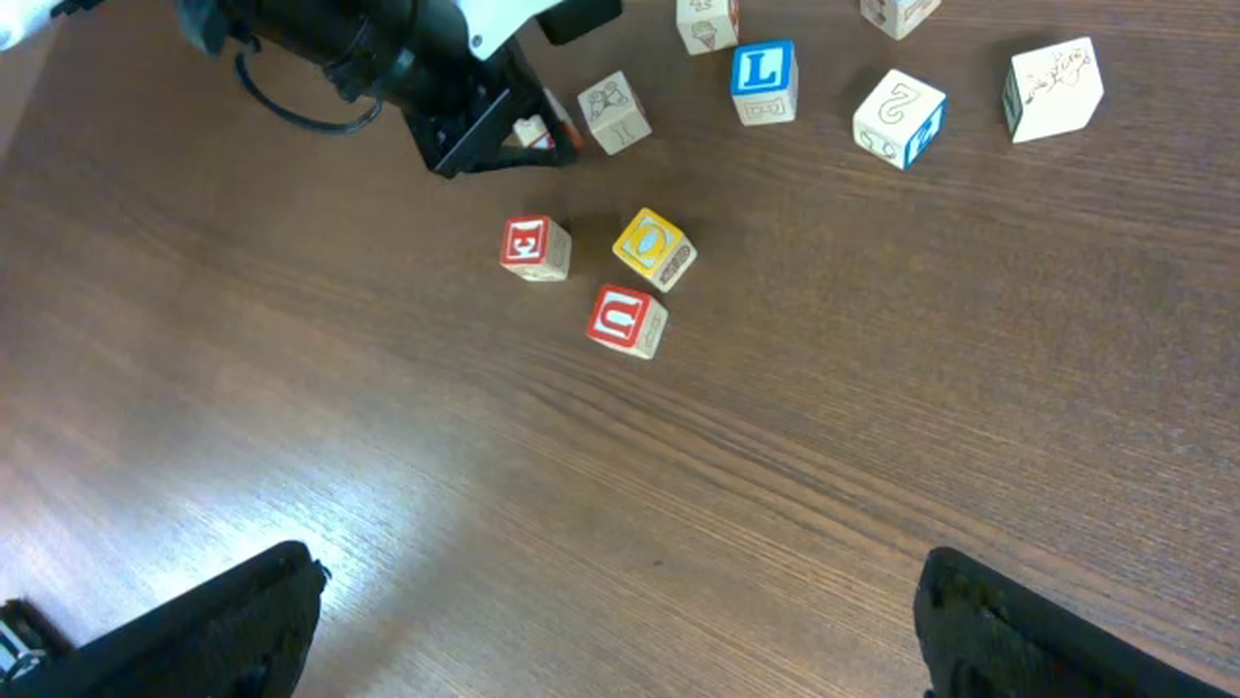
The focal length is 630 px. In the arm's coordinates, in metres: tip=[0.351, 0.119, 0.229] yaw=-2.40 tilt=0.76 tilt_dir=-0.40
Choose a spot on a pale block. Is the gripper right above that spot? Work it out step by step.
Pale block: at (901, 115)
Where the gripper would land: (793, 530)
Error right in the picture ≈ 0.067 m
Error up in the picture ≈ 0.195 m
Picture right, in the arm's axes = (cos(yaw), sin(yaw)) = (cos(-2.40), sin(-2.40)) = (-0.737, -0.675)
Picture up, in the arm's axes = (-sin(yaw), cos(yaw)) = (0.675, -0.737)
Move = error right * picture right + error up * picture up = 0.067 * (-0.737, -0.675) + 0.195 * (0.675, -0.737) = (0.082, -0.189) m
Target = tip + move = (0.351, 0.119) + (0.082, -0.189) = (0.433, -0.070) m
Distance to move = sqrt(0.082^2 + (-0.189)^2) = 0.206 m
Lined up (within 0.02 m)? 0.206 >= 0.02, so no
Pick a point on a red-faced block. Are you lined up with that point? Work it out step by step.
Red-faced block: at (630, 317)
Where the gripper would land: (793, 530)
Error right in the picture ≈ -0.074 m
Error up in the picture ≈ 0.109 m
Picture right, in the arm's axes = (cos(yaw), sin(yaw)) = (cos(-2.40), sin(-2.40)) = (-0.737, -0.675)
Picture up, in the arm's axes = (-sin(yaw), cos(yaw)) = (0.675, -0.737)
Move = error right * picture right + error up * picture up = -0.074 * (-0.737, -0.675) + 0.109 * (0.675, -0.737) = (0.128, -0.030) m
Target = tip + move = (0.351, 0.119) + (0.128, -0.030) = (0.479, 0.089) m
Distance to move = sqrt(0.128^2 + (-0.030)^2) = 0.131 m
Lined up (within 0.02 m)? 0.131 >= 0.02, so no
